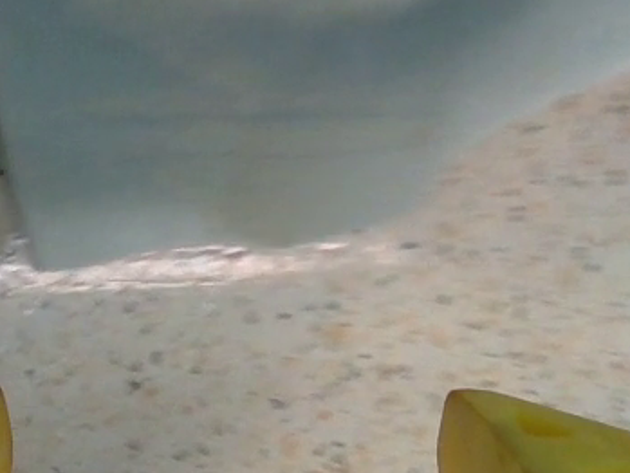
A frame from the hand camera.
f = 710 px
The camera depth at point x=287, y=251 is 13.2 centimeters.
Between point x=390, y=194 and point x=199, y=71, the one closer to the camera is point x=199, y=71.
Out of point x=450, y=139 and point x=475, y=434, closest to the camera is point x=475, y=434.
Point x=287, y=251 and point x=324, y=361 are 2.8 centimeters apart.
The distance from point x=538, y=8 to point x=475, y=434 is 8.0 centimeters.
Point x=324, y=361 is at a depth of 14.7 centimeters.
